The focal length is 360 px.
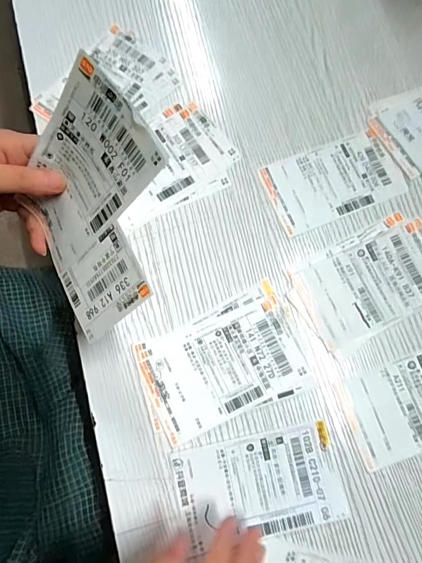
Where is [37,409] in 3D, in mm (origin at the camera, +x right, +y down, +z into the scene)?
(-168, 125, 355)

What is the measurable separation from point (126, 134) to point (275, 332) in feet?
0.65

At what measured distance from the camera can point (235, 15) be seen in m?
0.39

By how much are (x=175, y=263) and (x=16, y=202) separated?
0.14 m

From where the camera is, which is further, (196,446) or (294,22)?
(294,22)

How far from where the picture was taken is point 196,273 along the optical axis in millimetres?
330

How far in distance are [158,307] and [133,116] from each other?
0.543ft

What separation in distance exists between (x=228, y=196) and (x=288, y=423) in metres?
0.21

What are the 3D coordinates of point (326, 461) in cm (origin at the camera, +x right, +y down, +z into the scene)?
(9.4, 14.7, 29.8)

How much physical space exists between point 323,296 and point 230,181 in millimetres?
138

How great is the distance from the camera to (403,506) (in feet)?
0.95

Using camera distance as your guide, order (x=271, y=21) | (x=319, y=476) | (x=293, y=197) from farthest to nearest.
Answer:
(x=271, y=21)
(x=293, y=197)
(x=319, y=476)

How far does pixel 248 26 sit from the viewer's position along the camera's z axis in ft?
1.27

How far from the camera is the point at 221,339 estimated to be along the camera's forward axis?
12.44 inches

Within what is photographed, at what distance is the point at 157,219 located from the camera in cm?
33.7

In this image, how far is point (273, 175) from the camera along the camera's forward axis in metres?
0.35

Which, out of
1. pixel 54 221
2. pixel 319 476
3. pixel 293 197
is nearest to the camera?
pixel 54 221

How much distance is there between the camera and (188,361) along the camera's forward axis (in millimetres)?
312

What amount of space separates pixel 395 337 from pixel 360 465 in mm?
111

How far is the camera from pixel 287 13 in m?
0.40

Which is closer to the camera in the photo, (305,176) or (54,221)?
(54,221)

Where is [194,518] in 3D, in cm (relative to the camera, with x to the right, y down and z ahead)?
(-1.3, 18.5, 28.5)
